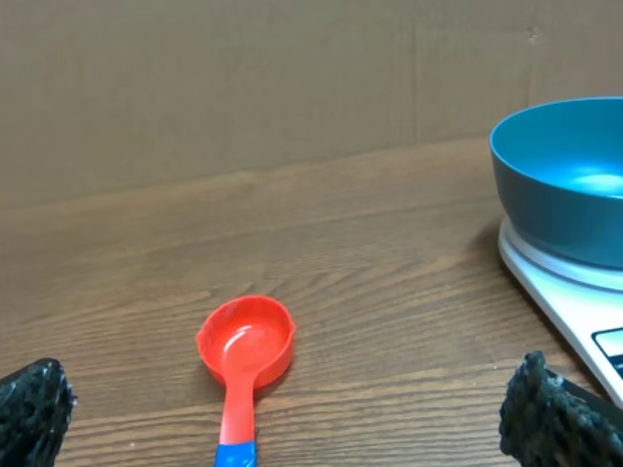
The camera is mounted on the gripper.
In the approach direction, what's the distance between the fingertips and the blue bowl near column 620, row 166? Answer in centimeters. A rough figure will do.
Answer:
28 centimeters
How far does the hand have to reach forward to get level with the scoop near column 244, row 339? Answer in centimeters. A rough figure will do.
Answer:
19 centimeters
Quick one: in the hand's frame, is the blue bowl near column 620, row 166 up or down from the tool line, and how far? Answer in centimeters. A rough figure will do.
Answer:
down: 5 centimeters
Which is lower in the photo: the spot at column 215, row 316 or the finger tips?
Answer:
the finger tips
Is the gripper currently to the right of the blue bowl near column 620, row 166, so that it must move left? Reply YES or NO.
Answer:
NO
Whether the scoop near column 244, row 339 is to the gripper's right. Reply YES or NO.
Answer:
NO
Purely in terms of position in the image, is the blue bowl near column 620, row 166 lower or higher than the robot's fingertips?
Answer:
higher
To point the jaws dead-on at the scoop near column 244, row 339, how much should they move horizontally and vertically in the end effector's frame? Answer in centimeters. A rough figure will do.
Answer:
left: 4 centimeters and down: 15 centimeters
